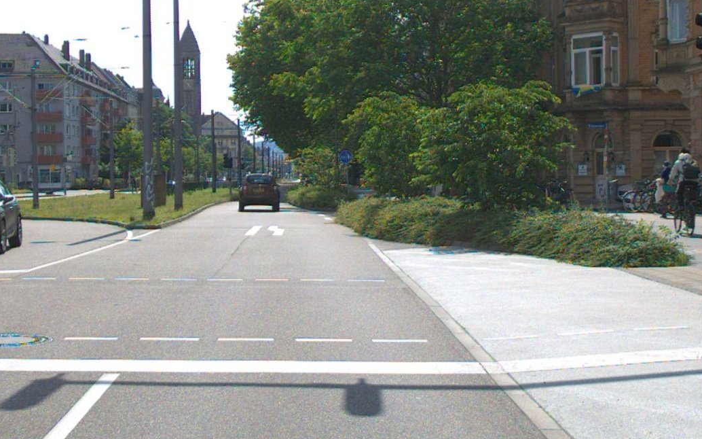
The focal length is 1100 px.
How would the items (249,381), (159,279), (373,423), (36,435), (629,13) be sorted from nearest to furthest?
1. (36,435)
2. (373,423)
3. (249,381)
4. (159,279)
5. (629,13)

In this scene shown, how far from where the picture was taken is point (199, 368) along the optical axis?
28.1 ft

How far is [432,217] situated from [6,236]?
9302mm

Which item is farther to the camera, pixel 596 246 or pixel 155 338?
pixel 596 246

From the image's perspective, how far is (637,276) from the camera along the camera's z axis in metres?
14.7

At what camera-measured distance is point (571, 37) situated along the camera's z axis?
51.2m

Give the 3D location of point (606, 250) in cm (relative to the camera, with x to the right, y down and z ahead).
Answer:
(391, 45, 1687)

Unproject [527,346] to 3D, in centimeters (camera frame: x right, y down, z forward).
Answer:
(153, 105, 959)

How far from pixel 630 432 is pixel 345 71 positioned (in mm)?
46132

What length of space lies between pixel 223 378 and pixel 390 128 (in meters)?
24.2

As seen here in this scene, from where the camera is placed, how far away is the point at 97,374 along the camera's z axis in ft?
27.0

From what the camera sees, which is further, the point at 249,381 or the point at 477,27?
the point at 477,27

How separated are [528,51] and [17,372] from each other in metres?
46.1

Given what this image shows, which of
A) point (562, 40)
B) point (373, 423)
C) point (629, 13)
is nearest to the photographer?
point (373, 423)

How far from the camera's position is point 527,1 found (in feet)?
171

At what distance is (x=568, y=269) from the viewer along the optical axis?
1612 centimetres

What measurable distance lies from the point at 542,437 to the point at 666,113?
46.5m

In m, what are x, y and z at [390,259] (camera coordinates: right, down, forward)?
(0.70, 0.69, 19.93)

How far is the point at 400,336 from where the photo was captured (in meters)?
10.3

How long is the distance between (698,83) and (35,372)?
3121cm

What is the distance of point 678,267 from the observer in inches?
618

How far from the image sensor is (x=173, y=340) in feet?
32.7

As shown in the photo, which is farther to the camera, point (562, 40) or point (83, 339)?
point (562, 40)
